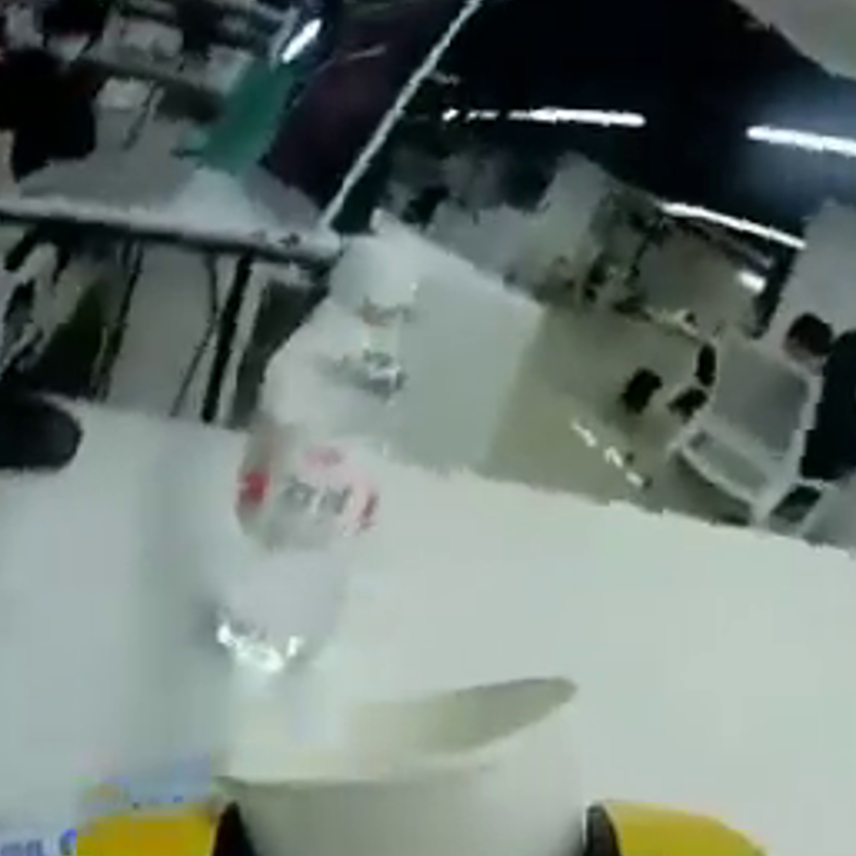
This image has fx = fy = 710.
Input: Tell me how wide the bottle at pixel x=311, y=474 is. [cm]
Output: The bottle at pixel x=311, y=474 has a width of 5.1cm.
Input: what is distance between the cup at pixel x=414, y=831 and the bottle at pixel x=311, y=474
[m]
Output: Between the cup at pixel x=414, y=831 and the bottle at pixel x=311, y=474, the distance is 0.186m.
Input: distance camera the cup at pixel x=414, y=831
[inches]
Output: From the viewpoint of this photo, the cup at pixel x=414, y=831 is 3.3in away.
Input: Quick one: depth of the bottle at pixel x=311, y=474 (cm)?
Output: The bottle at pixel x=311, y=474 has a depth from the camera of 25.9cm.
